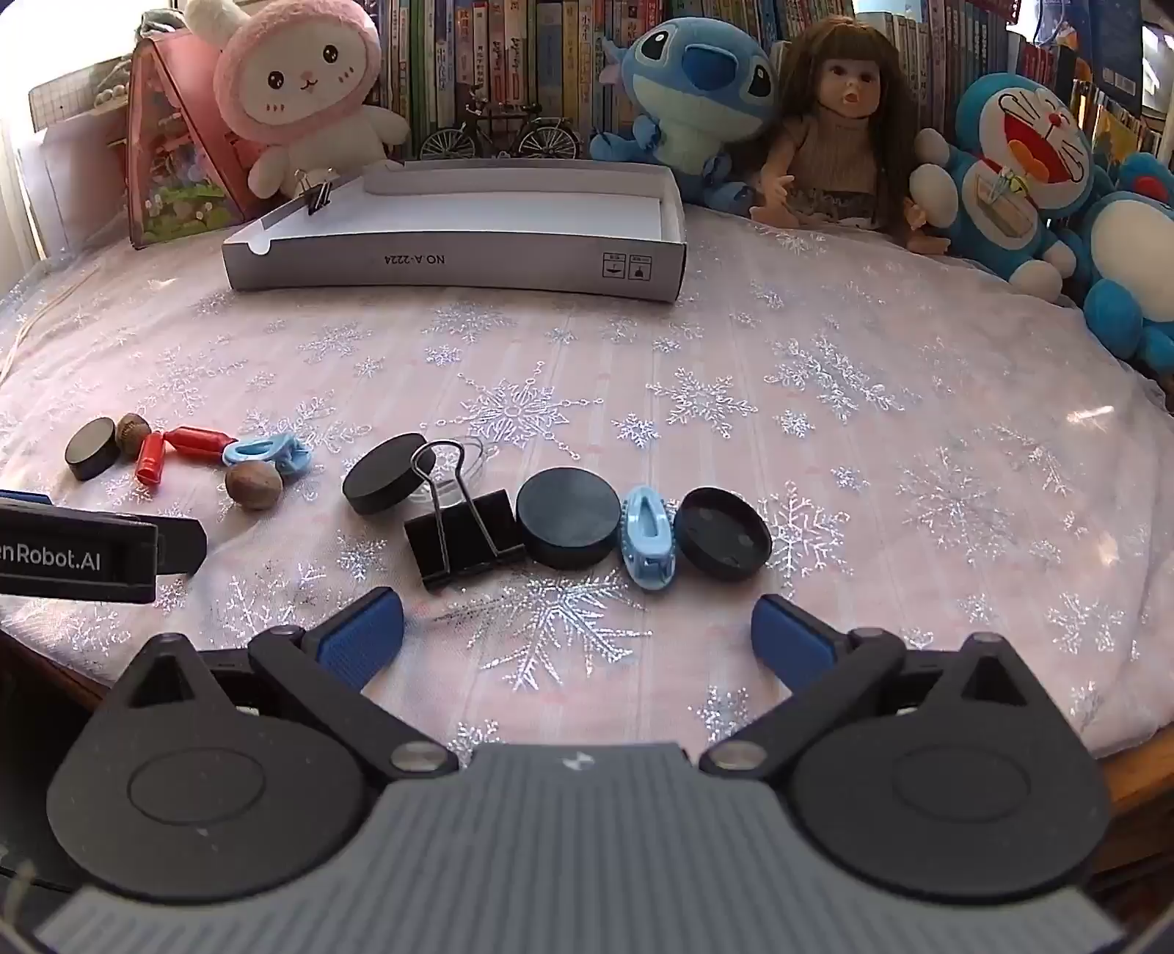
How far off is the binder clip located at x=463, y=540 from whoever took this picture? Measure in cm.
About 16.0 centimeters.
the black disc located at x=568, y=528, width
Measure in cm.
3.2 centimeters wide.
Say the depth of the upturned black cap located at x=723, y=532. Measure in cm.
17.0 centimeters or so.
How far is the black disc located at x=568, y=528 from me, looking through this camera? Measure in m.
It's roughly 0.165 meters from the lens.
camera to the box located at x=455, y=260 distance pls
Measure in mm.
About 288 millimeters.
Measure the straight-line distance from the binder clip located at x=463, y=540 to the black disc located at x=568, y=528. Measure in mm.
Somewhere around 32 millimeters.
